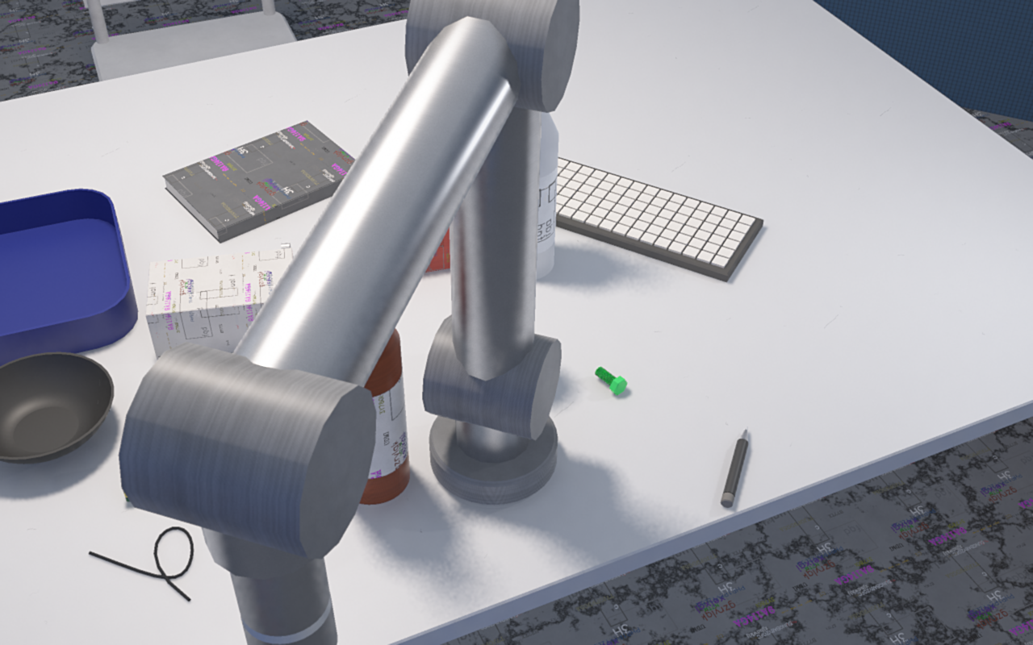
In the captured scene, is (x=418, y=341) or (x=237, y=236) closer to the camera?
(x=418, y=341)

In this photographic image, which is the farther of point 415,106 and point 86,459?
point 86,459

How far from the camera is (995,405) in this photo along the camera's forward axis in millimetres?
1317

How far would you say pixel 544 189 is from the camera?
4.543ft

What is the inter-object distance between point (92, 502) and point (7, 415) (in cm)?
16.2

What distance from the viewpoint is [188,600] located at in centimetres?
111.6

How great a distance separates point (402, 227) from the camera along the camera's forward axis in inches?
29.98

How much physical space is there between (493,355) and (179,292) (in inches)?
16.90

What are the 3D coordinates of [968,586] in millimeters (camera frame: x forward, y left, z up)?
(2175, -818, -478)

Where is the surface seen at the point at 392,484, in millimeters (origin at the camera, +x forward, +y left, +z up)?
(1195, 123, -162)

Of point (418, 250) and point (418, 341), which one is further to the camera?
point (418, 341)

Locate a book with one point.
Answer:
[261,181]

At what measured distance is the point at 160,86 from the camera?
70.88 inches

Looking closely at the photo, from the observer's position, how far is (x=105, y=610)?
1.106 metres

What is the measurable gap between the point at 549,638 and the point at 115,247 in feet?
3.379

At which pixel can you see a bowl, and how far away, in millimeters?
[51, 405], 1296 millimeters

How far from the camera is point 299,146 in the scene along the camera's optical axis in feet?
5.402

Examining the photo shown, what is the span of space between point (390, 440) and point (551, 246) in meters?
0.401

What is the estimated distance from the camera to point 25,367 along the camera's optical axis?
4.254ft
